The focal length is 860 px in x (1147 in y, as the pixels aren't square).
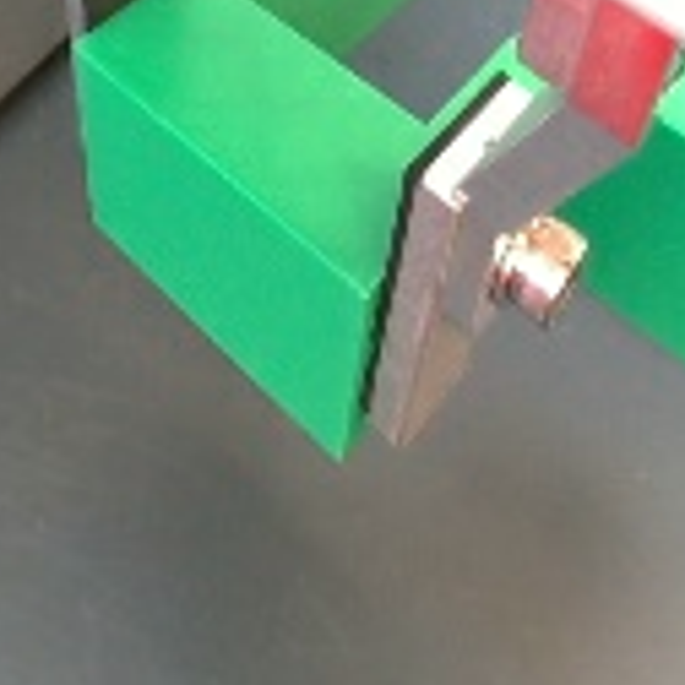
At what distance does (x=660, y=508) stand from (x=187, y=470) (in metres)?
0.141

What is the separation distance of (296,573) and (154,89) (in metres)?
0.125

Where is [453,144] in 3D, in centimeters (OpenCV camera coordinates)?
(1.4, -2.0, 11.9)

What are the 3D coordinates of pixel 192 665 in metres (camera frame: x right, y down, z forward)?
(-0.039, 0.064, 0.220)

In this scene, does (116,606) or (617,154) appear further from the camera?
(116,606)

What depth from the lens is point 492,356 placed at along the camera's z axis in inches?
11.31

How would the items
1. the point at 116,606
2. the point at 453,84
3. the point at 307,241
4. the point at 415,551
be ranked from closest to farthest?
the point at 307,241, the point at 116,606, the point at 415,551, the point at 453,84

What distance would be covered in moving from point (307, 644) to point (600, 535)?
0.300 feet

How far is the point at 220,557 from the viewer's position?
0.777ft

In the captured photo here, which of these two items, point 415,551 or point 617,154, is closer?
point 617,154

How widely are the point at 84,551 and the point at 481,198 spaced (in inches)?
6.20

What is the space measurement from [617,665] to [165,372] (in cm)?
14.4

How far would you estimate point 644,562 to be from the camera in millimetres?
258

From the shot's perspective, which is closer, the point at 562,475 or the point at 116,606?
the point at 116,606

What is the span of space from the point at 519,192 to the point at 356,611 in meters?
0.143

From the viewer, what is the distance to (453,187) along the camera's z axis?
4.56 inches

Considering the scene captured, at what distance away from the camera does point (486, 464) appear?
0.874 feet

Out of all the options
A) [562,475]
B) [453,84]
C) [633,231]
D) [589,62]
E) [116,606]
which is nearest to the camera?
[589,62]

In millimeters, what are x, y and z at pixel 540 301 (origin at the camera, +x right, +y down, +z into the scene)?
(26, -4, 118)

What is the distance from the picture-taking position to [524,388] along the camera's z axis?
11.12 inches

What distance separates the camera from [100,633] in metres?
0.220

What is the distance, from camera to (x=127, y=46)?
0.491 feet

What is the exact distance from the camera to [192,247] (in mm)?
150
